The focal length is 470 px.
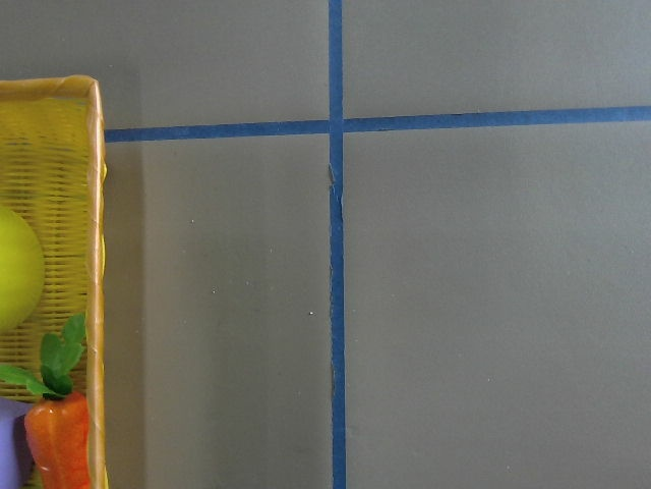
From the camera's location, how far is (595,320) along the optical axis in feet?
1.097

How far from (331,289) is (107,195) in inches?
7.61

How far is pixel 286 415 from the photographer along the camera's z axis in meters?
0.358

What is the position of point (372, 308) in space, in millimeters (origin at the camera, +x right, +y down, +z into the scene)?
(34, 49, 352)

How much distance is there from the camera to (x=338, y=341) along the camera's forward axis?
355 millimetres

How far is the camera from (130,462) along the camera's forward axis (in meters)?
0.370

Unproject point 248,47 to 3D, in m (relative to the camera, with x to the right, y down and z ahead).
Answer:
(-0.060, -0.151, 0.363)

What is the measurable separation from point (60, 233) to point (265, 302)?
17.2cm

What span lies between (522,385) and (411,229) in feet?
0.452

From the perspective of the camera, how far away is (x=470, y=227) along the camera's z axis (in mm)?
344

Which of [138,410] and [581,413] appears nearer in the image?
[581,413]

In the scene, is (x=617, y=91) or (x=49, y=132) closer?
(x=617, y=91)

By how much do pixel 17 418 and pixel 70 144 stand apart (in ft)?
0.677

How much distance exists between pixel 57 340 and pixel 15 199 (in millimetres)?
121

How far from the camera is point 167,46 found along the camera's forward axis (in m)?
0.370

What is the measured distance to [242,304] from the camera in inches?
14.26

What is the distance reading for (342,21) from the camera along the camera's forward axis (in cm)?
35.5

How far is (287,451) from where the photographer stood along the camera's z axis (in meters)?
0.358

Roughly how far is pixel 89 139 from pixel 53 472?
23.3 cm

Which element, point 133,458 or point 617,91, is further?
point 133,458

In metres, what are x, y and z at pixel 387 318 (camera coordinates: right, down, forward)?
(0.045, 0.056, 0.351)
